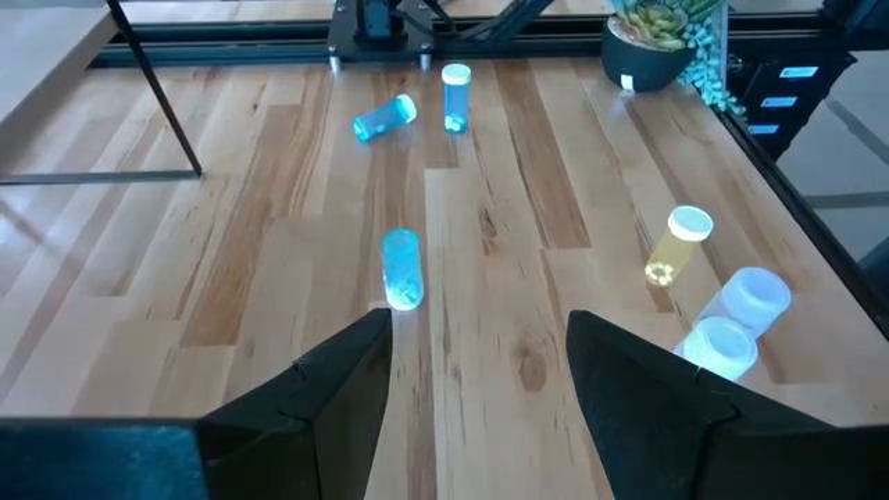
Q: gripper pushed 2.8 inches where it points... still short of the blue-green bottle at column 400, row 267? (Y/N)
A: Y.
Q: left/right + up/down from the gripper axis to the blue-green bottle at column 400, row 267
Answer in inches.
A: Left 1.6 inches, down 2.0 inches.
